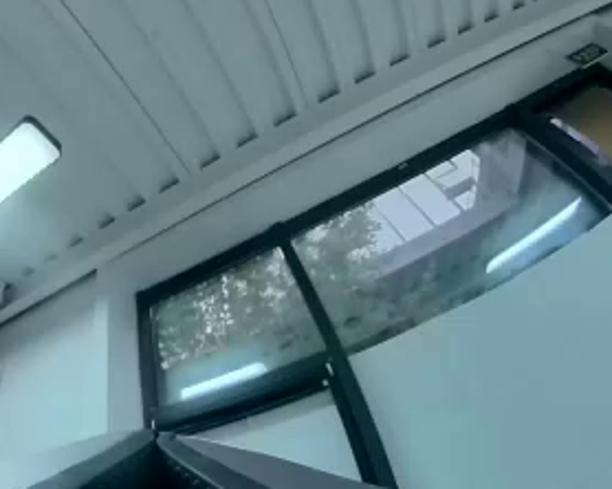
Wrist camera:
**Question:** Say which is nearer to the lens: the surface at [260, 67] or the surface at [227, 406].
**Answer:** the surface at [227, 406]

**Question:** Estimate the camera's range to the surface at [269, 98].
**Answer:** 213 centimeters

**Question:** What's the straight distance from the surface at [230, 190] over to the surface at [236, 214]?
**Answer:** 18 centimeters

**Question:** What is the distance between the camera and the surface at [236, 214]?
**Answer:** 228 centimeters

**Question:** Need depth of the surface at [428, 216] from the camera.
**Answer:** 226 centimeters

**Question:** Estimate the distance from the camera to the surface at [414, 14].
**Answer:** 217 centimeters

